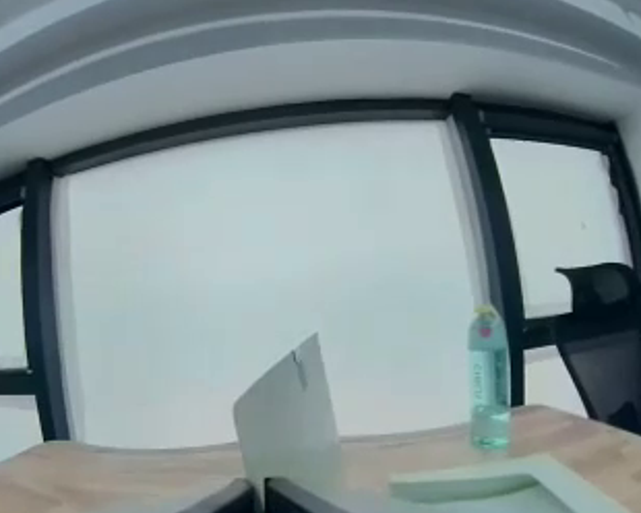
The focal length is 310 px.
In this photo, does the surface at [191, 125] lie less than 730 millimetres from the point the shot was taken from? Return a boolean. False
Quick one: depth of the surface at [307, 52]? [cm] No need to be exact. Around 87 centimetres.
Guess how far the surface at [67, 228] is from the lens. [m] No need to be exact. The surface at [67, 228] sits about 0.97 metres away.
